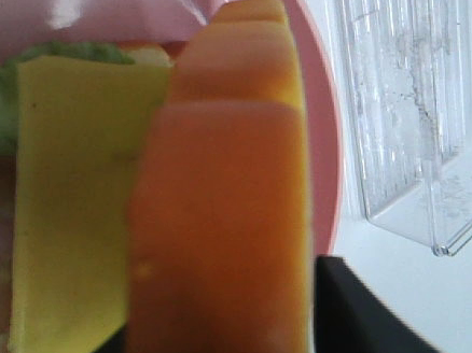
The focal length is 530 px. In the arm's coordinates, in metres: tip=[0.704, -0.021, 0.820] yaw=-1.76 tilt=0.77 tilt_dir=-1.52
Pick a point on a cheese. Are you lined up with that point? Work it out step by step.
Cheese: pixel (77, 192)
Spot straight below the gripper: (81, 210)
Gap right in the image ≈ -0.017 m
Gap up in the image ≈ 0.017 m
Image right, in the arm's axes = (cos(yaw), sin(yaw)) = (cos(-1.76), sin(-1.76)) = (-0.188, -0.982)
Image up, in the arm's axes = (-sin(yaw), cos(yaw)) = (0.982, -0.188)
Move = gap right · image right + gap up · image up = -0.017 · (-0.188, -0.982) + 0.017 · (0.982, -0.188) = (0.020, 0.013) m
Goal = tip + move = (0.704, -0.021) + (0.020, 0.013) = (0.724, -0.008) m
Distance to move = √(0.020² + 0.013²) = 0.024 m
Lined up (within 0.02 m)? 0.024 ≥ 0.02, so no
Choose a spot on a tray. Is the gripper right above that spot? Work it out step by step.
Tray: pixel (431, 83)
Spot straight below the gripper: (81, 210)
Gap right in the image ≈ 0.235 m
Gap up in the image ≈ 0.036 m
Image right, in the arm's axes = (cos(yaw), sin(yaw)) = (cos(-1.76), sin(-1.76)) = (-0.188, -0.982)
Image up, in the arm's axes = (-sin(yaw), cos(yaw)) = (0.982, -0.188)
Move = gap right · image right + gap up · image up = 0.235 · (-0.188, -0.982) + 0.036 · (0.982, -0.188) = (-0.009, -0.238) m
Goal = tip + move = (0.704, -0.021) + (-0.009, -0.238) = (0.695, -0.259) m
Distance to move = √((-0.009)² + (-0.238)²) = 0.238 m
Lined up (within 0.02 m)? 0.238 ≥ 0.02, so no
